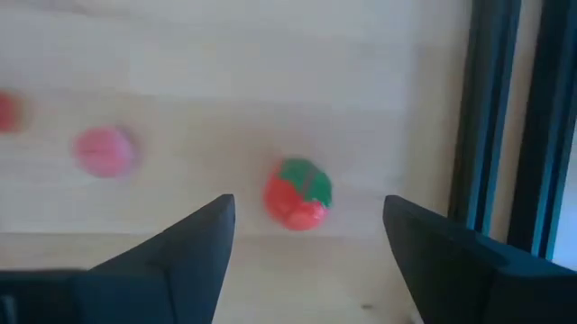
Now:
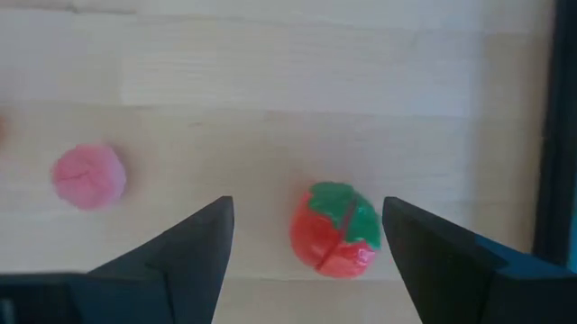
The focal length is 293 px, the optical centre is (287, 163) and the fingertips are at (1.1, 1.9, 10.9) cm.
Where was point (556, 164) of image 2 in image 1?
[465, 147]
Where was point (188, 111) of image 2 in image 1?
[185, 101]
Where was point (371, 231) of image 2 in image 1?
[324, 193]
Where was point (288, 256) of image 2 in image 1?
[261, 214]
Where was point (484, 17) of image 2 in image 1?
[415, 33]
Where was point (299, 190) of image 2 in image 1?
[271, 164]
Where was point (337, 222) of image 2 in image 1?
[299, 187]
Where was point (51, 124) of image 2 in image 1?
[68, 109]
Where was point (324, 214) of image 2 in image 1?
[289, 182]
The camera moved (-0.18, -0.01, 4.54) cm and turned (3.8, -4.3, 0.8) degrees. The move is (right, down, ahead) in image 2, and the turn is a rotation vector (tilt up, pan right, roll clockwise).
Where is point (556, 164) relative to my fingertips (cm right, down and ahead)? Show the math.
Match in image 1: (465, 147)
Lens distortion: small
With the camera's turn undone = (465, 147) rotated by (-3.8, 4.3, -0.8) degrees = (496, 163)
Shift in x = 496 − 556 = -60 px
Pixels from centre = 496 − 287 = 209 px
Depth = (focal length × move right − pixels from centre × move ahead) / shift = (293 × (-0.18) − 209 × 4.54) / (-60) = (-52.74 − 948.86) / (-60) = -1001.6 / (-60) = 16.7 cm
Right of the camera ≈ 15.5 cm
Down from the camera ≈ 0.1 cm
From the fingertips = (right, down, depth) − fingertips = (15.5, 0.1, 16.7) − (1.1, 1.9, 10.9) = (14.4, -1.8, 5.8) cm
Is that point where the fingertips would close? no
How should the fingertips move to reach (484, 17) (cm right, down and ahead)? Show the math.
Match in image 1: (415, 33)
Lens distortion: small
With the camera's turn undone = (415, 33) rotated by (-3.8, 4.3, -0.8) degrees = (436, 50)
Shift in x = 436 − 484 = -48 px
Pixels from centre = 436 − 287 = 149 px
Depth = (focal length × move right − pixels from centre × move ahead) / shift = (293 × (-0.18) − 149 × 4.54) / (-48) = (-52.74 − 676.46) / (-48) = -729.2 / (-48) = 15.2 cm
Right of the camera ≈ 10.4 cm
Down from the camera ≈ -7.7 cm
From the fingertips = (right, down, depth) − fingertips = (10.4, -7.7, 15.2) − (1.1, 1.9, 10.9) = (9.3, -9.6, 4.3) cm
Is that point where the fingertips would close? no
